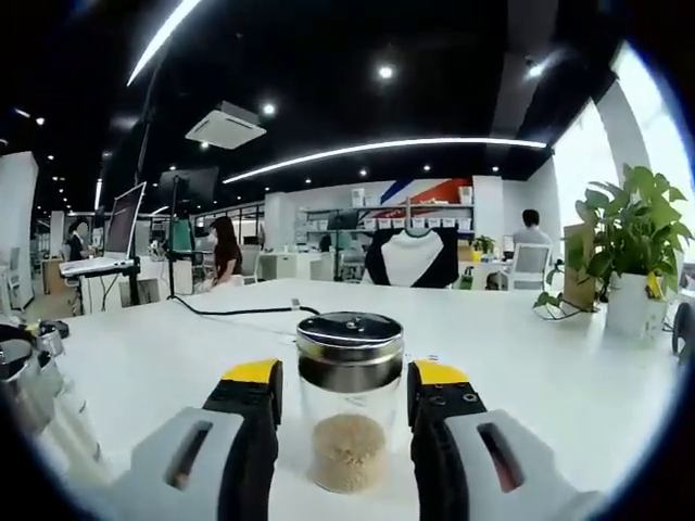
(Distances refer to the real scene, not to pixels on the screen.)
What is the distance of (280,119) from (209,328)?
11.819 feet

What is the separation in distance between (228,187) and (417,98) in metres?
4.787

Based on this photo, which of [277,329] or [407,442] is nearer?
[407,442]

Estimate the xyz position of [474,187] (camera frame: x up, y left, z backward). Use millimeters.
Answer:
(1550, -2729, -4151)

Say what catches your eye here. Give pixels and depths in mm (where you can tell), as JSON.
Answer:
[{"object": "potted plant", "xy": [635, 261]}, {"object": "black cable", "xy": [234, 313]}, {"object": "seasoning bottle", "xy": [349, 399], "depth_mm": 91}, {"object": "white table", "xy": [521, 358], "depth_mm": 250}]

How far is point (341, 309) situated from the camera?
572mm

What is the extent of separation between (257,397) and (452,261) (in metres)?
0.920

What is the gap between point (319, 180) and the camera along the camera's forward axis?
5525 mm

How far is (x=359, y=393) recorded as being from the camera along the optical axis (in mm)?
91

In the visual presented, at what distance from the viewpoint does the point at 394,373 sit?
9.8 centimetres

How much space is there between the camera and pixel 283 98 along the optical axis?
2481 millimetres

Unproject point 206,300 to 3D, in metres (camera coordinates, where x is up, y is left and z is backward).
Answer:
(-0.121, 0.420, -0.605)

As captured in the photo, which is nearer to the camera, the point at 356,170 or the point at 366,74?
the point at 366,74

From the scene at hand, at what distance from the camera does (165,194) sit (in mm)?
1466

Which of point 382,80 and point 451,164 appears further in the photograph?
point 451,164

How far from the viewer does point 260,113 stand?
9.051 feet

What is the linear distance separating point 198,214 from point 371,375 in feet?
21.249

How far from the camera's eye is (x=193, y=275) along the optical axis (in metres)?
2.091
